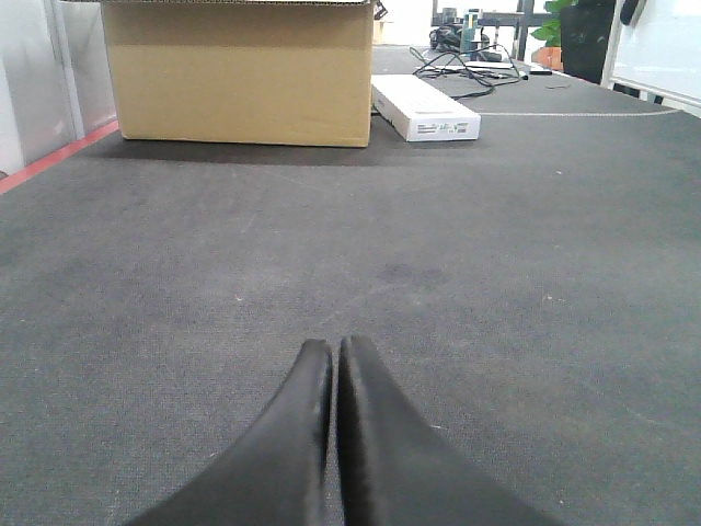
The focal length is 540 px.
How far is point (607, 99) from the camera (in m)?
1.480
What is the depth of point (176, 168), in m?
0.852
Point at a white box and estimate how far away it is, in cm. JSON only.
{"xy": [426, 107], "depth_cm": 109.6}
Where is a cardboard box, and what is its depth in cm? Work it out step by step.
Location: (242, 71)
Edges: (111, 73), (370, 73)
Size in the image = 370 - 111 = 259 px
Actual size ≈ 44.4 cm
Depth = focal length * actual size / size in the image = 540 * 44.4 / 259 = 92.6 cm
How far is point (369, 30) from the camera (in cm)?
86.7
